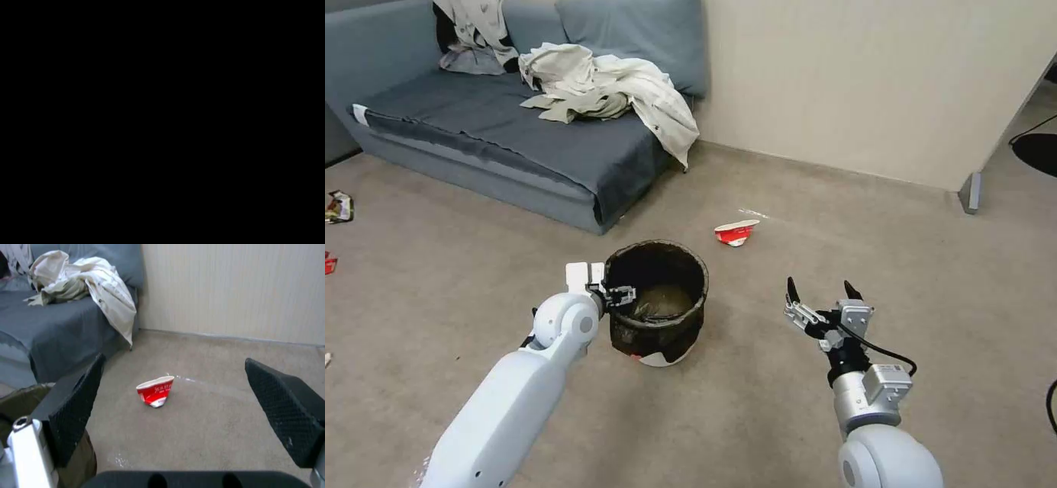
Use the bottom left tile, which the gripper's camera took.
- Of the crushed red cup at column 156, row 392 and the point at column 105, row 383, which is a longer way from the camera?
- The point at column 105, row 383
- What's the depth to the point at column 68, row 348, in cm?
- 71.7 cm
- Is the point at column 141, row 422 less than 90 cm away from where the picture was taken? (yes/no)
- Yes
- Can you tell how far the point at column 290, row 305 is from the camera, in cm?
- 89.2 cm
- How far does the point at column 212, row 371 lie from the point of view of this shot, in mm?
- 831 mm
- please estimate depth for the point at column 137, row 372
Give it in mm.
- 891 mm
